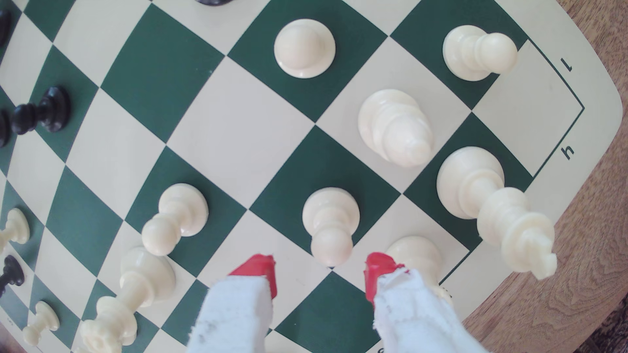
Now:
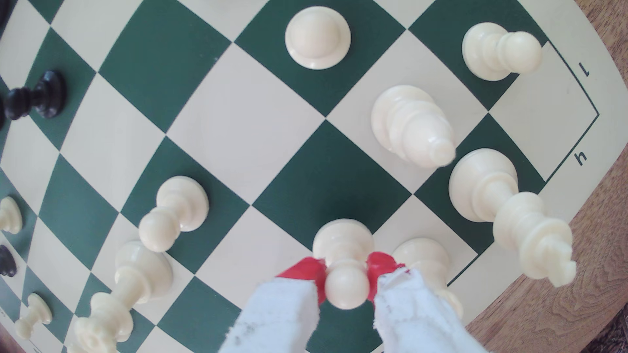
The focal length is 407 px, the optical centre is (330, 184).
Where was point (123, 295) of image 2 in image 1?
[127, 299]
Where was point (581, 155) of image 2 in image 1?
[568, 149]
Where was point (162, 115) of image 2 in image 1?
[161, 126]
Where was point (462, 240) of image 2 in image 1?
[453, 237]
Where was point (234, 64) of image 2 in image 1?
[227, 76]
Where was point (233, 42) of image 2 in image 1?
[226, 56]
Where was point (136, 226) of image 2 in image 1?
[140, 232]
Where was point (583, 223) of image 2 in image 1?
[574, 217]
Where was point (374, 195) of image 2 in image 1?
[365, 196]
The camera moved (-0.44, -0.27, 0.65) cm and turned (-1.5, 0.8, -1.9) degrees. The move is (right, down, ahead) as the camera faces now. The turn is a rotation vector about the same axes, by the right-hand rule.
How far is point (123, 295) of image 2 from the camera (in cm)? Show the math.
In image 1: (127, 299)
Lens distortion: too large to triangulate
Depth by eye: about 11.0 cm
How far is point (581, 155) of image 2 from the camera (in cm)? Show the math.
In image 1: (568, 149)
Lens distortion: too large to triangulate
Depth by eye: about 12.3 cm
